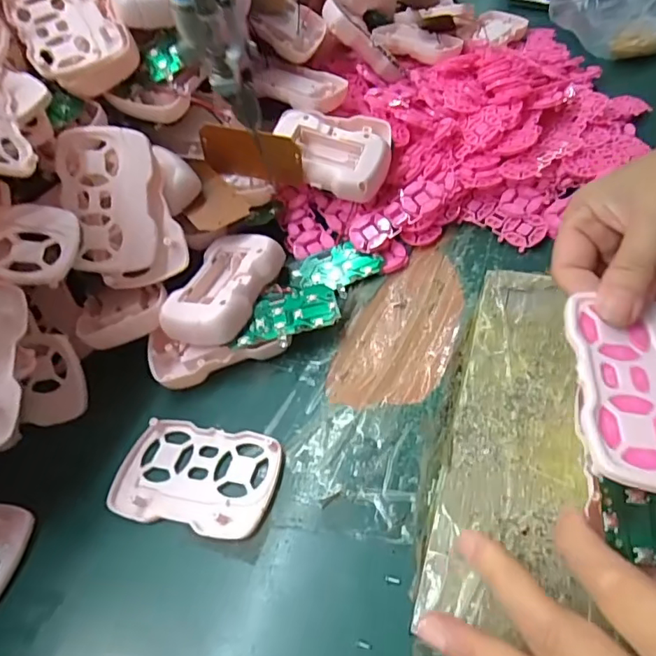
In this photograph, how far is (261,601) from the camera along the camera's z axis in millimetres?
251

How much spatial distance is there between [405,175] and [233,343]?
18.3 centimetres

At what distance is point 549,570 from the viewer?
204 millimetres

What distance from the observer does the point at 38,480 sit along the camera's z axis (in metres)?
0.333

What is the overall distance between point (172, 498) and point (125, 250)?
155mm

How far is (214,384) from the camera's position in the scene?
0.331 meters

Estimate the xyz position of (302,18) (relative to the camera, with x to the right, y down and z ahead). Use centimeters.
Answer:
(-1.9, -26.5, 42.7)

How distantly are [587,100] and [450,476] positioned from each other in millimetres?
357

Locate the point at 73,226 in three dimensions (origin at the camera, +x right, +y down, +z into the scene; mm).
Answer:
(-143, -60, 318)

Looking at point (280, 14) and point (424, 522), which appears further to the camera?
point (280, 14)

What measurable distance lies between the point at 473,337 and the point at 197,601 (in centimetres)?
19.0

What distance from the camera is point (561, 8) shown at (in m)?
0.486

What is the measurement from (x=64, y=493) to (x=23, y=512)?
0.094 ft

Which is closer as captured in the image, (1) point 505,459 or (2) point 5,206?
(1) point 505,459

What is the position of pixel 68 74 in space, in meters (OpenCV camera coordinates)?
(-0.154, -0.156, 0.330)

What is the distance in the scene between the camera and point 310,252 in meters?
0.382

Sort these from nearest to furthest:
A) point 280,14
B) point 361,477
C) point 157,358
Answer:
point 361,477
point 157,358
point 280,14

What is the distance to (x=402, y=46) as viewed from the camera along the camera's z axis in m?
0.486

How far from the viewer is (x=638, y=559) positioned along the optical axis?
18.1 centimetres

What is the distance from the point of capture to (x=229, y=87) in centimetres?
24.1

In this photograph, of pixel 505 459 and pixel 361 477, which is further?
pixel 361 477

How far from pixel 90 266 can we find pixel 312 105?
19.6 cm

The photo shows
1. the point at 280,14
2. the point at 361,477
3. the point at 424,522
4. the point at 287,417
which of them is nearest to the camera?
the point at 424,522
